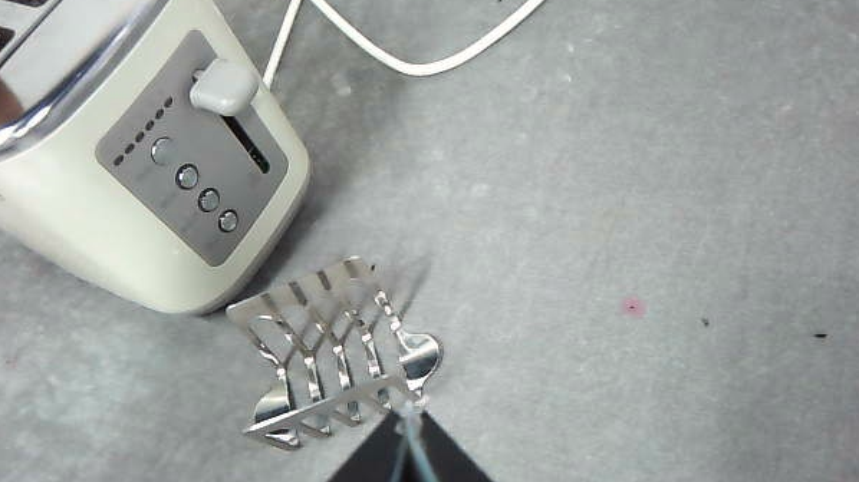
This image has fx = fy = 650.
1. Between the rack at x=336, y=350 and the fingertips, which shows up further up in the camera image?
In the camera image, the rack at x=336, y=350 appears further up.
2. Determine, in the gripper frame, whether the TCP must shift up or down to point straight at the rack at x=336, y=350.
In gripper coordinates, pointing straight at the rack at x=336, y=350 requires the gripper to move down.
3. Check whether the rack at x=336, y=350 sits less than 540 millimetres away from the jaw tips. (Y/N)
Y
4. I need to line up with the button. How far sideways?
Maybe 110 millimetres to the left.
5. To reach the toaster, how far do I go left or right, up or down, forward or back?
Move the gripper 153 millimetres to the left, 19 millimetres up and 180 millimetres forward.
